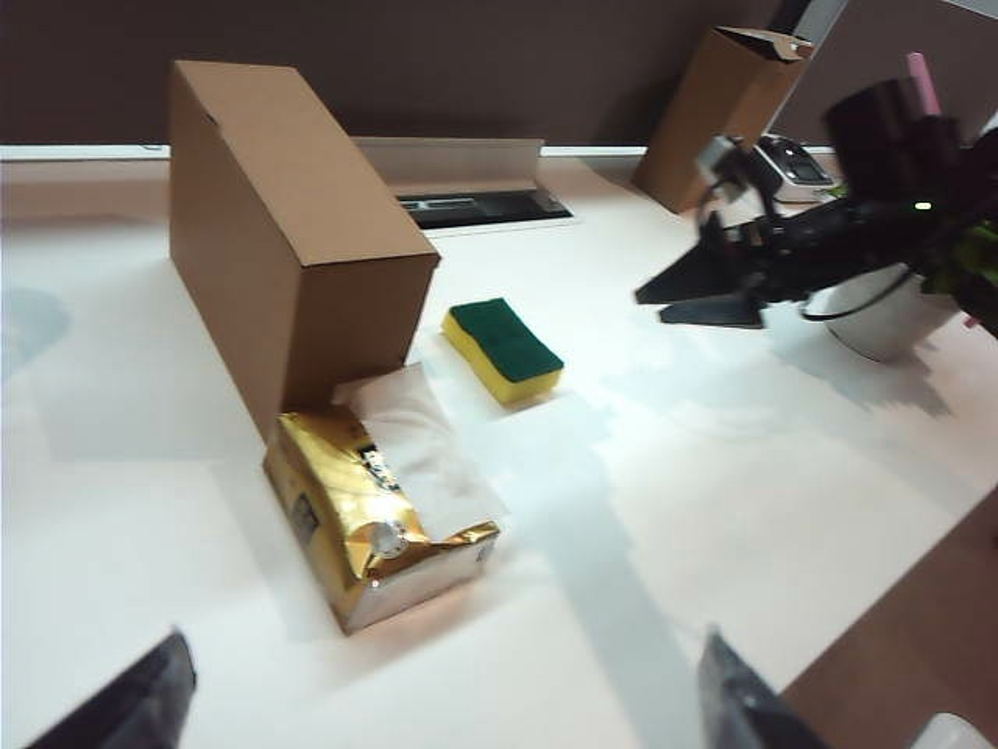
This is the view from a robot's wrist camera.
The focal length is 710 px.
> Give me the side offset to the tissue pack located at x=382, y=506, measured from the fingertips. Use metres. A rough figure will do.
Left: 0.07 metres
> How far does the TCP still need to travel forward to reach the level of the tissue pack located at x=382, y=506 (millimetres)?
~270 millimetres
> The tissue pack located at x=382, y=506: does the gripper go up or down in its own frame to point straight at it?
Down
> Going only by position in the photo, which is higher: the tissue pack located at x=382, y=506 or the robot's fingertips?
The tissue pack located at x=382, y=506
